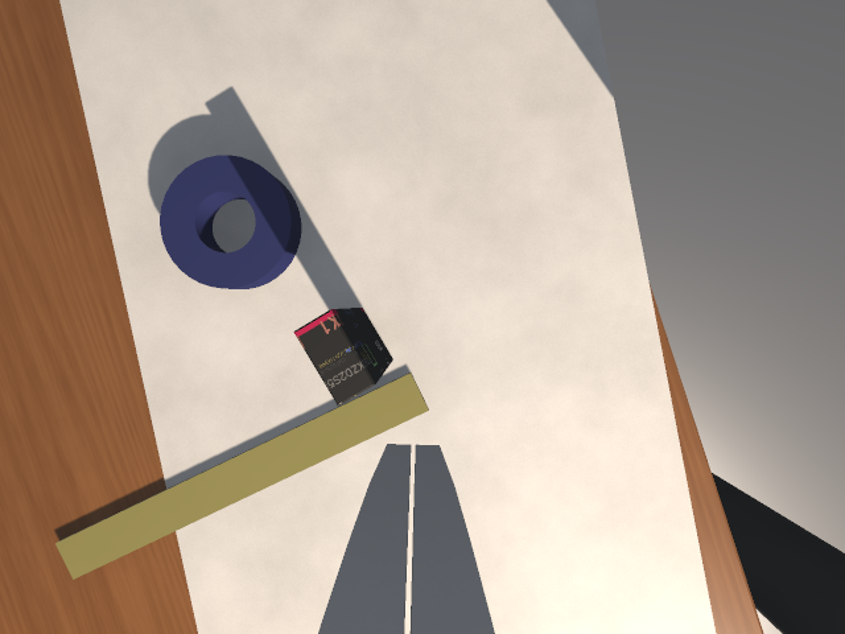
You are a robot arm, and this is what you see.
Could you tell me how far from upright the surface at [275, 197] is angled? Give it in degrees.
89°
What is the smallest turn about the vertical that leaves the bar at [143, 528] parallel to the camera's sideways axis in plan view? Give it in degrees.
26°
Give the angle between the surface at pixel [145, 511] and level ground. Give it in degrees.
0°
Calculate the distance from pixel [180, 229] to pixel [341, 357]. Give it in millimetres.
130 millimeters
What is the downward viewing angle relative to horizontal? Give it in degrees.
88°
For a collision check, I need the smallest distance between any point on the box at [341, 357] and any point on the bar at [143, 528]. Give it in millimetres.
9 millimeters
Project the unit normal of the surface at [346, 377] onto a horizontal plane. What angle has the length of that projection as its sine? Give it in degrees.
0°
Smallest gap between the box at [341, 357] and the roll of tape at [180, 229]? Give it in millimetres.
41 millimeters
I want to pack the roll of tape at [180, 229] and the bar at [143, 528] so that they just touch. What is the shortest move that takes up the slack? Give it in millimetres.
80 millimeters
